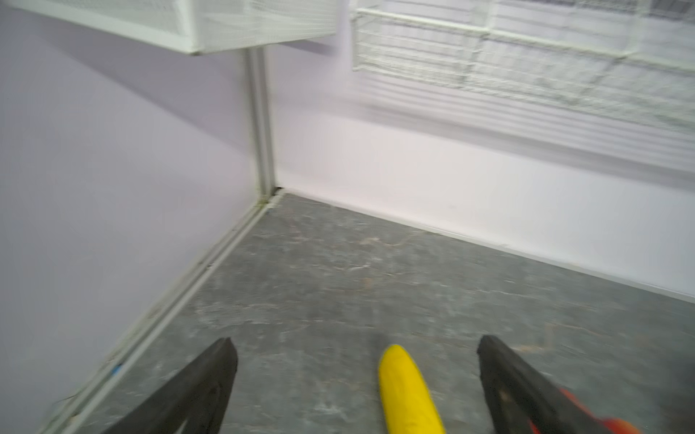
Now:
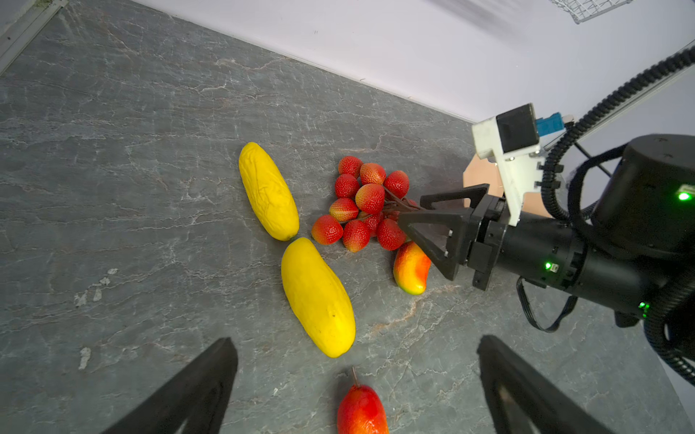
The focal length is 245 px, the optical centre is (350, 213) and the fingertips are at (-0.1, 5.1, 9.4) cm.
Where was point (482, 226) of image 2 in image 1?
out of view
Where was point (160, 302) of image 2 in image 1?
out of view
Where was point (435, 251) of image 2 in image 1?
out of view
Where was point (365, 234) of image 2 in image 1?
out of view
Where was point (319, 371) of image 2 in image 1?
out of view
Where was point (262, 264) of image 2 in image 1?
out of view
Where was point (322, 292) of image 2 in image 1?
out of view
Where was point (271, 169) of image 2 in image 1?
[419, 392]
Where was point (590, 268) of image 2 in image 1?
out of view
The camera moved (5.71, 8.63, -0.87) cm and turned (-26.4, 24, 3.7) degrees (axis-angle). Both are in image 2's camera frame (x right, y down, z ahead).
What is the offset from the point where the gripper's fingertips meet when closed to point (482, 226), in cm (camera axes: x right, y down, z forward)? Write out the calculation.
In image 1: out of view, so can't triangulate
Depth by eye ≈ 22.1 cm
Right of the camera = (x − centre x) × depth ÷ focal length = (482 − 350) × 22.1 ÷ 245 = 11.9 cm
Down from the camera = (y − centre y) × depth ÷ focal length = (226 − 213) × 22.1 ÷ 245 = 1.2 cm
Offset = (right, down, depth) − fingertips = (11.9, 1.2, 22.1) − (-0.1, 5.1, 9.4) = (12.0, -3.9, 12.7) cm
Is that point where the fingertips would close? no
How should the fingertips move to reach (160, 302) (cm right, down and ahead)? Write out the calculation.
In image 1: out of view, so can't triangulate
Depth by eye ≈ 24.0 cm
Right of the camera ≈ -18.8 cm
Down from the camera ≈ 8.2 cm
Offset = (right, down, depth) − fingertips = (-18.8, 8.2, 24.0) − (-0.1, 5.1, 9.4) = (-18.7, 3.1, 14.6) cm
Is that point where the fingertips would close? no
